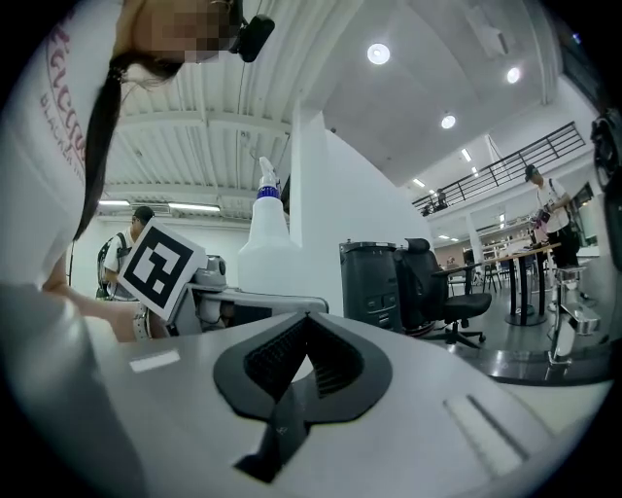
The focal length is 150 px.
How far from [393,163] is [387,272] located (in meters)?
6.48

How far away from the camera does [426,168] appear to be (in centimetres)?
494.7

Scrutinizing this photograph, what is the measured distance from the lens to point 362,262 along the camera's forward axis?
1081mm

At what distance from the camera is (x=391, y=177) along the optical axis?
6180mm

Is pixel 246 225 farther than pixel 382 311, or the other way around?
pixel 246 225

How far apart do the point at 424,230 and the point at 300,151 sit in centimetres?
375.6

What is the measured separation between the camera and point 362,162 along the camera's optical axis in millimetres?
2552

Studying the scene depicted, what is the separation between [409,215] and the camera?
2890mm

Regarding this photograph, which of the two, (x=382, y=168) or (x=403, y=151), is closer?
(x=403, y=151)

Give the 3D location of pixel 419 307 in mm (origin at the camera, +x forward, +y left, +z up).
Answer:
(1153, -1027, -588)

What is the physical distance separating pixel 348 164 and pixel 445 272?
2.14 m

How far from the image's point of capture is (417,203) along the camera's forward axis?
5521 millimetres

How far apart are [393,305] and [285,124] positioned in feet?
7.27

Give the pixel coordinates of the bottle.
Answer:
(267, 244)

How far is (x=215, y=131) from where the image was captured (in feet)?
4.64

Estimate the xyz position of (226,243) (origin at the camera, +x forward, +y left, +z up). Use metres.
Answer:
(3.748, 2.345, 0.068)

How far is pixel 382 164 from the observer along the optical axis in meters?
5.76

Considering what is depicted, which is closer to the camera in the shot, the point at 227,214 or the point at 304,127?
the point at 304,127
